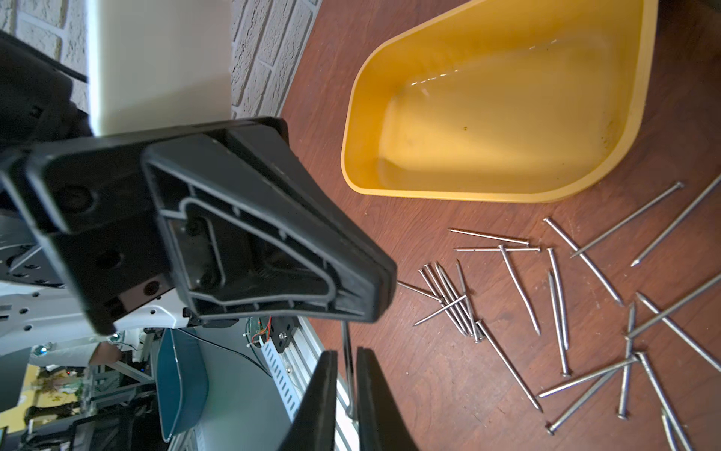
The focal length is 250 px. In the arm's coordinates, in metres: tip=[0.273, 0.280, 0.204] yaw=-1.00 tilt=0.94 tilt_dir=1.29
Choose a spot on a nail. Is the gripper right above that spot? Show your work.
Nail: pixel (644, 252)
Where the gripper would land: (488, 312)
Gap right in the image ≈ 0.102 m
Gap up in the image ≈ 0.046 m
Image right, in the arm's axes = (cos(yaw), sin(yaw)) = (cos(-1.00), sin(-1.00)) = (0.540, -0.841)
Image up, in the arm's axes = (-sin(yaw), cos(yaw)) = (0.841, 0.540)
Move = gap right × image right + gap up × image up = 0.102 × (0.540, -0.841) + 0.046 × (0.841, 0.540) = (0.094, -0.061) m
Goal = tip + move = (0.273, 0.280) + (0.094, -0.061) = (0.367, 0.219) m
Length of the move = √(0.094² + (-0.061)²) = 0.112 m
Lined up (within 0.02 m)? 0.112 ≥ 0.02, so no
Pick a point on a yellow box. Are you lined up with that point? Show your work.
Yellow box: pixel (497, 105)
Where the gripper would land: (488, 312)
Gap right in the image ≈ 0.027 m
Gap up in the image ≈ 0.184 m
Image right, in the arm's axes = (cos(yaw), sin(yaw)) = (cos(-1.00), sin(-1.00)) = (0.540, -0.841)
Image up, in the arm's axes = (-sin(yaw), cos(yaw)) = (0.841, 0.540)
Move = gap right × image right + gap up × image up = 0.027 × (0.540, -0.841) + 0.184 × (0.841, 0.540) = (0.169, 0.077) m
Goal = tip + move = (0.273, 0.280) + (0.169, 0.077) = (0.442, 0.357) m
Length of the move = √(0.169² + 0.077²) = 0.186 m
Lined up (within 0.02 m)? 0.186 ≥ 0.02, so no
